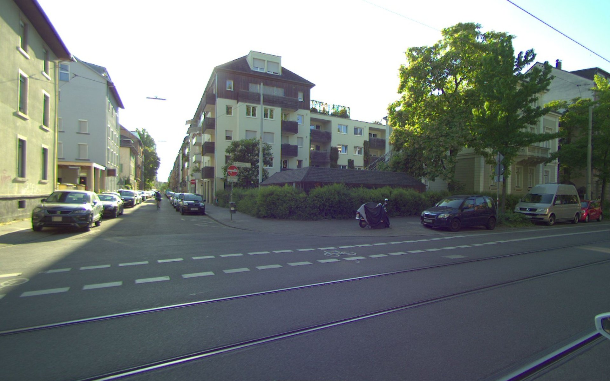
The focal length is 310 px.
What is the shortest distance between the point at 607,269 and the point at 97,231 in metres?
14.3

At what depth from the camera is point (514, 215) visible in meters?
17.1

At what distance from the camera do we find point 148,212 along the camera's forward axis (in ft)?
66.1

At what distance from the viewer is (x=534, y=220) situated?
19022 millimetres

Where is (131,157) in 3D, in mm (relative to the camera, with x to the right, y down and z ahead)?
(-39884, -7779, 71086)

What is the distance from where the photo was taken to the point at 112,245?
8063mm

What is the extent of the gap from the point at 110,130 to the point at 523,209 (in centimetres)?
4663

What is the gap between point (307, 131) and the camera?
40.9 m

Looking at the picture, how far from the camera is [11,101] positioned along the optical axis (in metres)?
14.4

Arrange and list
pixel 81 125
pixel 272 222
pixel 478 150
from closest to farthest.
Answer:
pixel 272 222
pixel 478 150
pixel 81 125

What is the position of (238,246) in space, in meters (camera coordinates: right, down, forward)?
(-1.83, 1.37, 8.34)

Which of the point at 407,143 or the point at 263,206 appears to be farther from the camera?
the point at 407,143

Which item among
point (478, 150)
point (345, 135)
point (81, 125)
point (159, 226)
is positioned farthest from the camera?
point (345, 135)

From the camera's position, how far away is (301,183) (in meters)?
17.6

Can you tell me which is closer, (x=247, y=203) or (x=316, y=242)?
(x=316, y=242)

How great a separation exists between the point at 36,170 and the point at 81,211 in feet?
27.6

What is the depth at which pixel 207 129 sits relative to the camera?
4050 centimetres

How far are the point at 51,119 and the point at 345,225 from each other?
1953 cm

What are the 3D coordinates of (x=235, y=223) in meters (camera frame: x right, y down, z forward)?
(-3.35, 1.40, 14.66)

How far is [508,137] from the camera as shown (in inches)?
713

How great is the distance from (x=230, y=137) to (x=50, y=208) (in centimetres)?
1959

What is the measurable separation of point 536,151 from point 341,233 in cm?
2675

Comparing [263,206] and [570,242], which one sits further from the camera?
[263,206]
